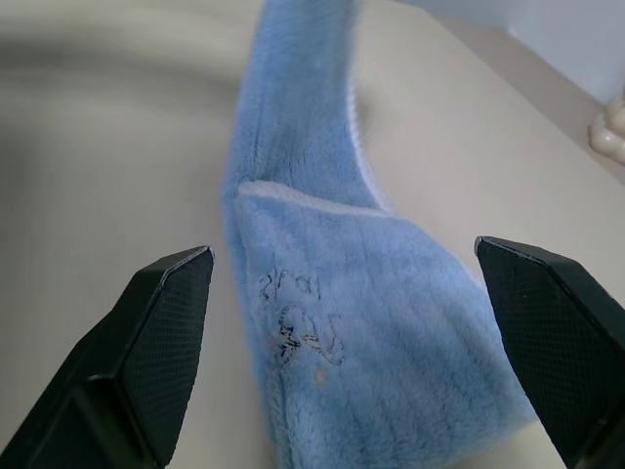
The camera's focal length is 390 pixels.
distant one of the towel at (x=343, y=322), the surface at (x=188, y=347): The towel at (x=343, y=322).
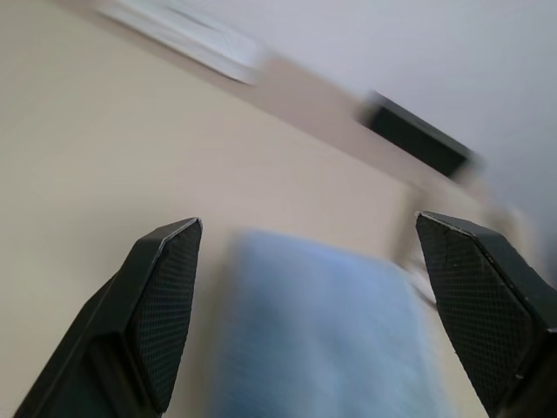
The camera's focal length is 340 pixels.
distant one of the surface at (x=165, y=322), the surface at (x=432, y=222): The surface at (x=432, y=222).
